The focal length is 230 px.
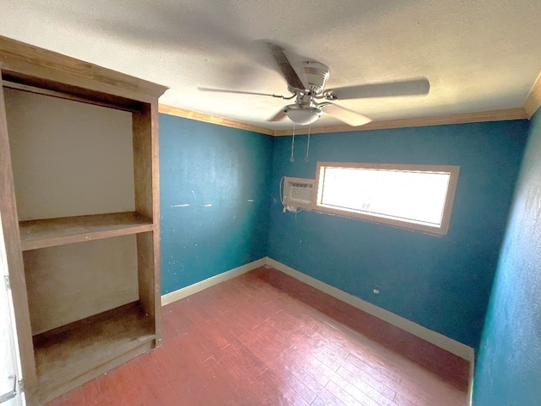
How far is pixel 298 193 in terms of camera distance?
332 centimetres

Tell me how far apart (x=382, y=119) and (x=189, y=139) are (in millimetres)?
2078

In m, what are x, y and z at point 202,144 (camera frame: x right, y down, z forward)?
(-0.81, -0.70, 2.68)

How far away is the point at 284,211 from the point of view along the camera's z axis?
3493 millimetres

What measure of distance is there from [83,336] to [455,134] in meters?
3.61

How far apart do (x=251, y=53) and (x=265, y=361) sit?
7.41 ft

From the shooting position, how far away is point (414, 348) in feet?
7.20

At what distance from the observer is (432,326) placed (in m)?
2.28

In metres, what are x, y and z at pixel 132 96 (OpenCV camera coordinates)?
(-0.94, -0.72, 1.53)

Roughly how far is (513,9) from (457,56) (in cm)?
32

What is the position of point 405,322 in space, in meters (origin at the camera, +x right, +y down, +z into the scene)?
(1.46, 1.28, 2.44)

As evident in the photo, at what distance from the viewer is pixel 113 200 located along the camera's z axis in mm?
1985

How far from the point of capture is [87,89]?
1.44m

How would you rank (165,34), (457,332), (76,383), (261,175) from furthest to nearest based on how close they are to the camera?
(261,175), (457,332), (76,383), (165,34)

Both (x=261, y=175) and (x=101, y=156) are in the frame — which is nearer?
(x=101, y=156)

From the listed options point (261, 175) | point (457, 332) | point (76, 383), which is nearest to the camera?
point (76, 383)

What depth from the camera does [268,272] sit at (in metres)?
3.60

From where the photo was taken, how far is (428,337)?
2.30 meters

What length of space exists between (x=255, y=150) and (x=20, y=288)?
2642 millimetres

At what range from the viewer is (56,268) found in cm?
177

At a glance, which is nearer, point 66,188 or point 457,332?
point 66,188

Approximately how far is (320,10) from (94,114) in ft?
6.12

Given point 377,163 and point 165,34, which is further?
point 377,163
